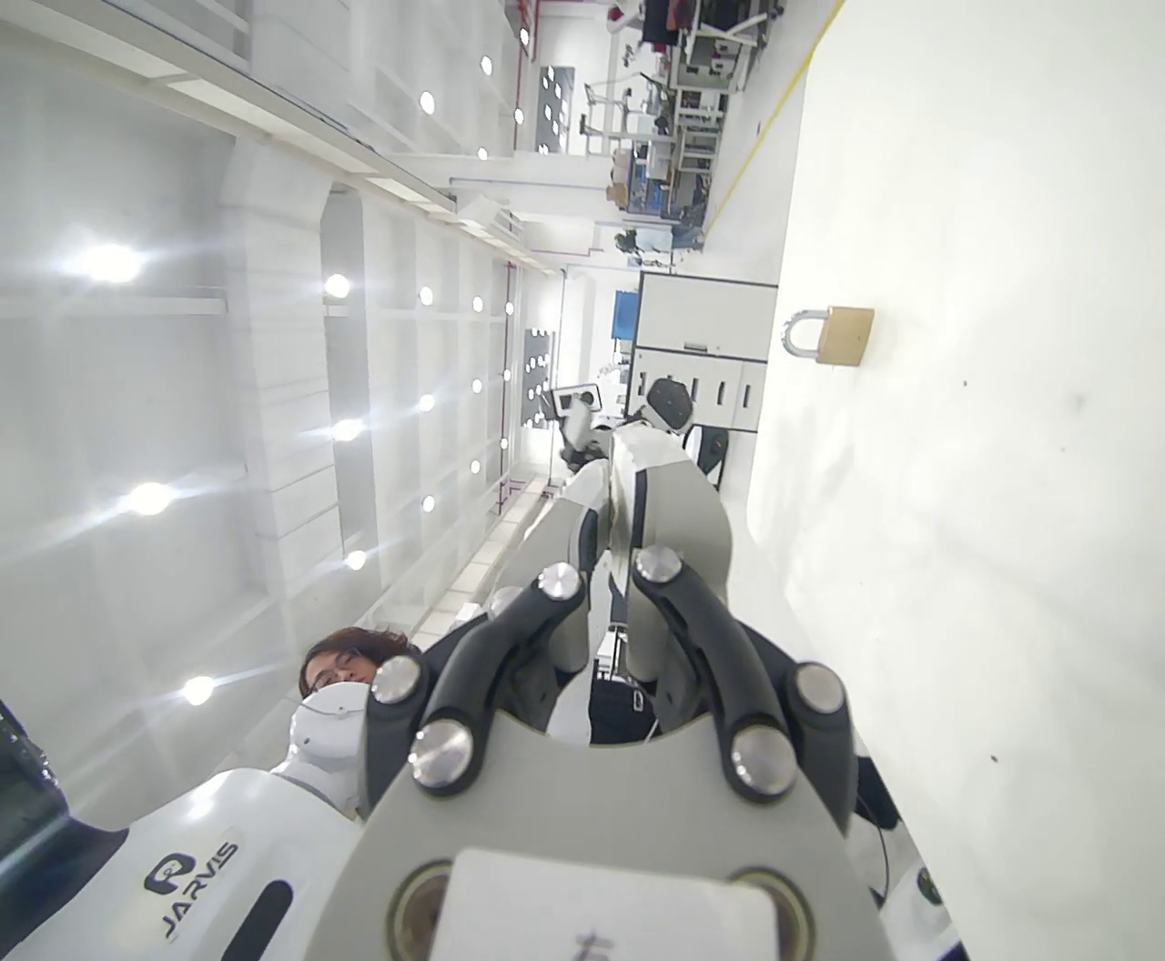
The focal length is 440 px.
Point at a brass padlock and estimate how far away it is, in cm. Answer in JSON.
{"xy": [843, 338], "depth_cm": 32.9}
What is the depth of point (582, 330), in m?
6.363
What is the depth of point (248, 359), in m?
3.264
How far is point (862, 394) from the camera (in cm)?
32.3
